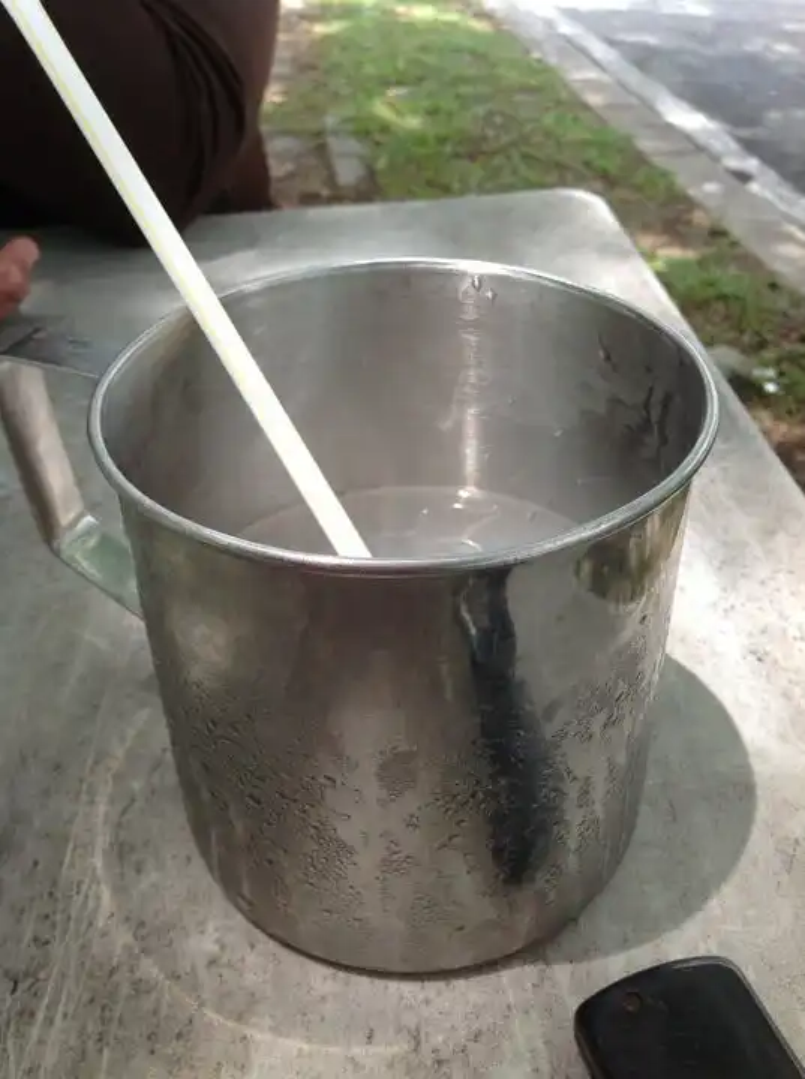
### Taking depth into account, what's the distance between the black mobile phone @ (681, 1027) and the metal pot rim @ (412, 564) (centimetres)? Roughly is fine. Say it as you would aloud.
Eleven centimetres

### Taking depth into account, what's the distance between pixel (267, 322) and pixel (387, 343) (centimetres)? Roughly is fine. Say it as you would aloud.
Three centimetres

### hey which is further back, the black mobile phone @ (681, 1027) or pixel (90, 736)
Pixel (90, 736)

